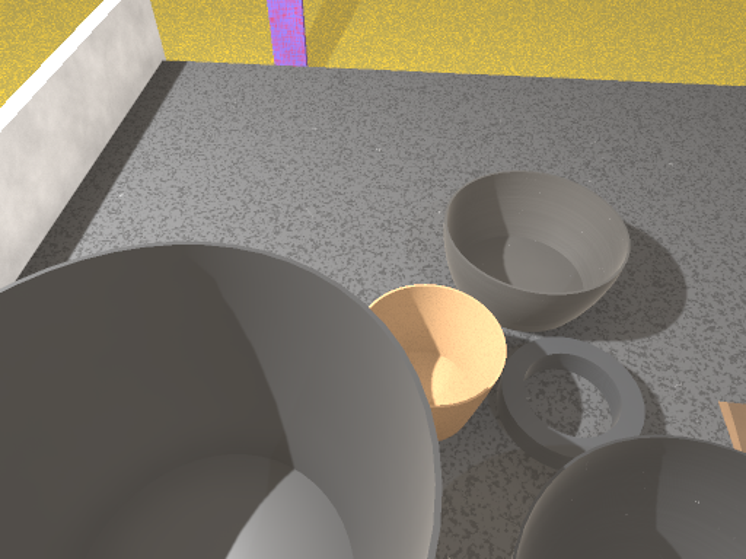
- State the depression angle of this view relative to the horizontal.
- 48°
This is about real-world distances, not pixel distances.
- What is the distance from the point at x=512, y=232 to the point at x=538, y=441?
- 249 mm
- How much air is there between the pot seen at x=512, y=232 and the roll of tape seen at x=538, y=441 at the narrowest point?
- 13 mm
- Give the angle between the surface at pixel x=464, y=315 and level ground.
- 81°
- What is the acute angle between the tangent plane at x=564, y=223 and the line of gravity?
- 16°
